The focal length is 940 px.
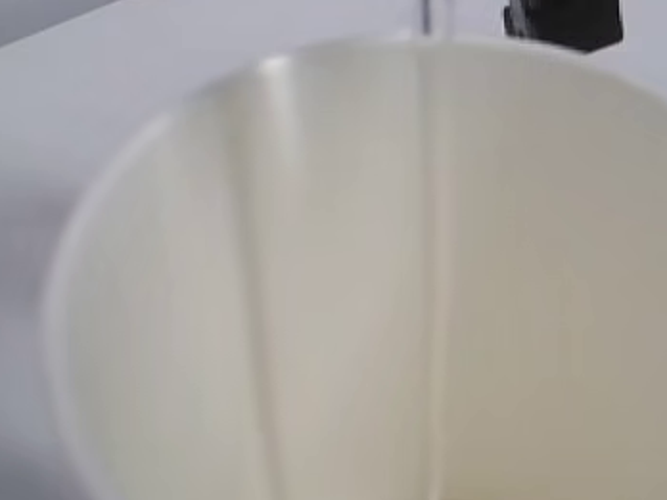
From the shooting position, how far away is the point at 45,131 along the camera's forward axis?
38.5cm

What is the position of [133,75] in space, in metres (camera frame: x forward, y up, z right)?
(0.429, 0.077, -0.088)

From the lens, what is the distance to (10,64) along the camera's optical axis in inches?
17.25

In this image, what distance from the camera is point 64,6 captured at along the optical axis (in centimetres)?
49.3

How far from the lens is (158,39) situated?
46.3 cm

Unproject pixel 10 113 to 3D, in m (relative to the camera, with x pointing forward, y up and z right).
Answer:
(0.398, 0.055, -0.129)

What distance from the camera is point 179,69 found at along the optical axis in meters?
0.435

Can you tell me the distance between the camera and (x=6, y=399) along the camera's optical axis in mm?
262

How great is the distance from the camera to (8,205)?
341 mm

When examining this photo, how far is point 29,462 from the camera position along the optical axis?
0.797ft

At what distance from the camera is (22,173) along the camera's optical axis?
0.359m
